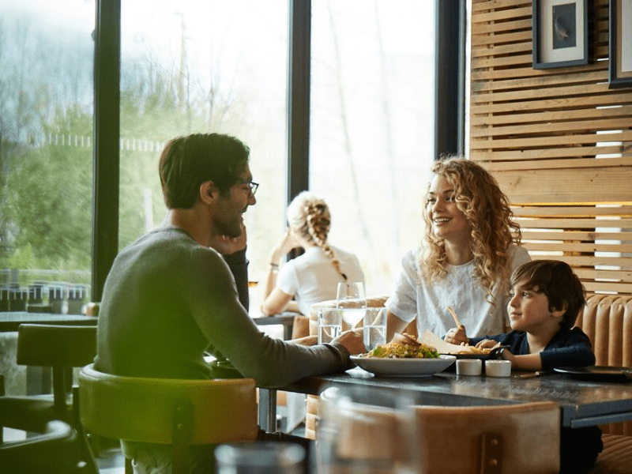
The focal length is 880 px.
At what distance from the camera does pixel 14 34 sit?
172 inches

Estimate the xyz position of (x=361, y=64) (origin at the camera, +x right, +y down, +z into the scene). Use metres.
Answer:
(0.31, -1.19, 6.03)

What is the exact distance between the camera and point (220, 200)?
2.39 m

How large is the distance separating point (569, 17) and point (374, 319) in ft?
11.6

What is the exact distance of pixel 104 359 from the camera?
7.04ft

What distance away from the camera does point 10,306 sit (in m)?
4.38

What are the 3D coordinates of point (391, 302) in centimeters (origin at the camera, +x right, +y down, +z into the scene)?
(29, 25, 342)

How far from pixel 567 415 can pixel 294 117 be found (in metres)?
4.01

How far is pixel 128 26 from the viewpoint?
187 inches

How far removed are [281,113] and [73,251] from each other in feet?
5.57

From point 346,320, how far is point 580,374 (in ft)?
2.11

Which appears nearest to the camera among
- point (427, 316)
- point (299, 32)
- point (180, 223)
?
point (180, 223)

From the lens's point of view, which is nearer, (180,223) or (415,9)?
(180,223)

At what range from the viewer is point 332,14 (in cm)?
585

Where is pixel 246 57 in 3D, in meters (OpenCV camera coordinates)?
(-0.43, -1.10, 5.37)

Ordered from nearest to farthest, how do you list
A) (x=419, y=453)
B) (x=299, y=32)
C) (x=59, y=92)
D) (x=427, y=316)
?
(x=419, y=453) → (x=427, y=316) → (x=59, y=92) → (x=299, y=32)

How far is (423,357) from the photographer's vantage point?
235 centimetres

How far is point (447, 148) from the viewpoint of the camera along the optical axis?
6566mm

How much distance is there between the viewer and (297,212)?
17.5ft

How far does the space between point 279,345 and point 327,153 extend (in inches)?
149

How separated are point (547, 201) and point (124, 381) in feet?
13.1

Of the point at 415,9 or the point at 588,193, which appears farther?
the point at 415,9

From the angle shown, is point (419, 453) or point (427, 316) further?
point (427, 316)
